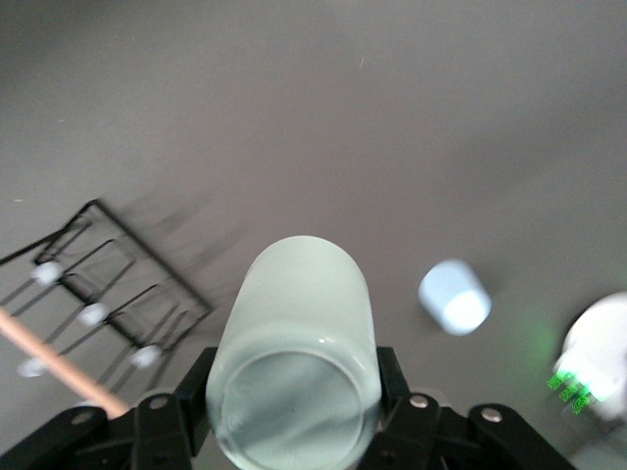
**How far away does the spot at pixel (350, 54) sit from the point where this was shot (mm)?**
468 mm.

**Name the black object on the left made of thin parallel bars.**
a wire rack

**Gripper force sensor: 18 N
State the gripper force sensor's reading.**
18 N

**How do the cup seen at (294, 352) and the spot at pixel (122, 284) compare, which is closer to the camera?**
The cup seen at (294, 352).

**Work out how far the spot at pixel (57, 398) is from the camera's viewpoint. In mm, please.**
616 mm.

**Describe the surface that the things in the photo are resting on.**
a plain grey surface

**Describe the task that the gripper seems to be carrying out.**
picking up or moving a cup

